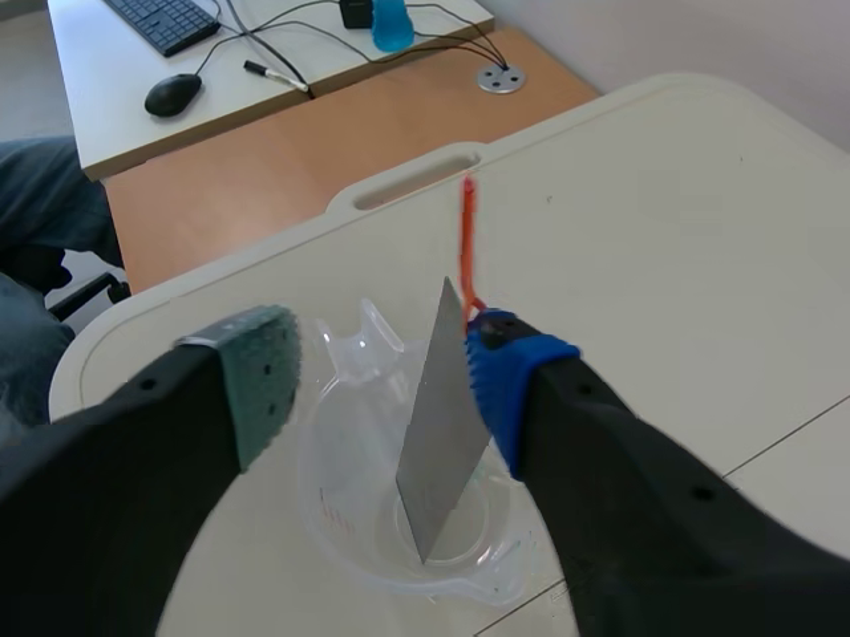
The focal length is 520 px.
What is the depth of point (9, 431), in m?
0.853
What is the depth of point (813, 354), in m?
0.286
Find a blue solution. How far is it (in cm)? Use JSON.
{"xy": [391, 20], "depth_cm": 81.8}
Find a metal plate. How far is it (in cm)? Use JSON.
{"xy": [500, 80], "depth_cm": 78.8}
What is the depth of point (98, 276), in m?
1.445
